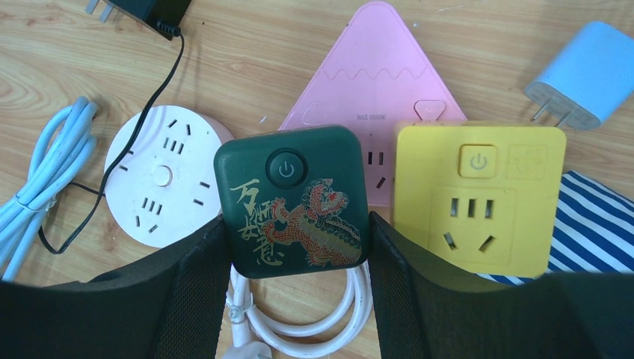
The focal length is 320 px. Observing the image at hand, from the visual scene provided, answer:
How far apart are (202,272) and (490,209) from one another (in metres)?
0.108

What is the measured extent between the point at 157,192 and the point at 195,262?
0.484 feet

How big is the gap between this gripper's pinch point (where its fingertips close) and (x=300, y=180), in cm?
3.6

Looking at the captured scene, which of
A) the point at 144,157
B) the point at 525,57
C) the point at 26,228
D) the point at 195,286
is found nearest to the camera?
the point at 195,286

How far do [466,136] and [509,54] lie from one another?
128mm

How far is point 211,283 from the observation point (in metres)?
0.112

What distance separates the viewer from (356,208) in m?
0.120

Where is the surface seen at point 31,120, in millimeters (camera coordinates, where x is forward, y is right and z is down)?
(288, -255, -51)

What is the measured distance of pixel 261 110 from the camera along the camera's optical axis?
0.241 m

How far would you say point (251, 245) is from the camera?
0.122 metres

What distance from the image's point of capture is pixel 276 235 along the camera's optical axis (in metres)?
0.121

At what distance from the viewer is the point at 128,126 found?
23.0 cm

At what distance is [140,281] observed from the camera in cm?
7.1

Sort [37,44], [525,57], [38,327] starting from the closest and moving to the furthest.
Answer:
[38,327]
[525,57]
[37,44]

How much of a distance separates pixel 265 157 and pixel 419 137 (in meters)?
0.059

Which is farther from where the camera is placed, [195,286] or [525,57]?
[525,57]

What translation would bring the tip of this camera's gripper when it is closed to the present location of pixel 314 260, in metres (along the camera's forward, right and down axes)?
(-0.027, 0.006, 0.012)

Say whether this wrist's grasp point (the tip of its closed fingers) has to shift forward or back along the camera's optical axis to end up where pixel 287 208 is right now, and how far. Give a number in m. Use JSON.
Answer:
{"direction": "back", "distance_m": 0.030}

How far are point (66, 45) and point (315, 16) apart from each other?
8.93 inches

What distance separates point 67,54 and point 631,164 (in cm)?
42.9

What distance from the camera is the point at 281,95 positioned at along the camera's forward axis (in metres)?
0.238

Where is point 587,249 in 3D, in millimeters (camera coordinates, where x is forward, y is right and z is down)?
(166, 143, 38)

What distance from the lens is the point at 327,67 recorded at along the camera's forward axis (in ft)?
0.616

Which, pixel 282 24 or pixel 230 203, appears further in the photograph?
pixel 282 24

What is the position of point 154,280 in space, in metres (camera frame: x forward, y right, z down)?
(0.074, -0.037, 0.024)

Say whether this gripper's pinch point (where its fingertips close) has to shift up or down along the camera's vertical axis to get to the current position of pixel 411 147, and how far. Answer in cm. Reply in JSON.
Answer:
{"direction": "up", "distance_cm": 3.1}

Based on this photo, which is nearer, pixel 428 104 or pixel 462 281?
pixel 462 281
